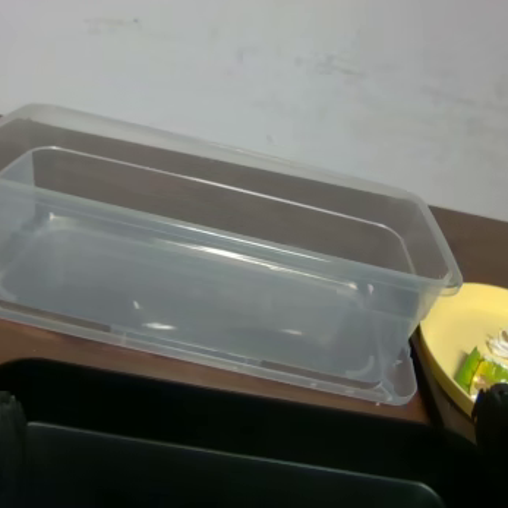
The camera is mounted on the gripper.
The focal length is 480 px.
Only counting the approach direction, the plate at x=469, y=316 is forward of the fingertip plane by 279 millimeters.
The arm's lateral step to align the jaws with the plate is 198 millimeters right.
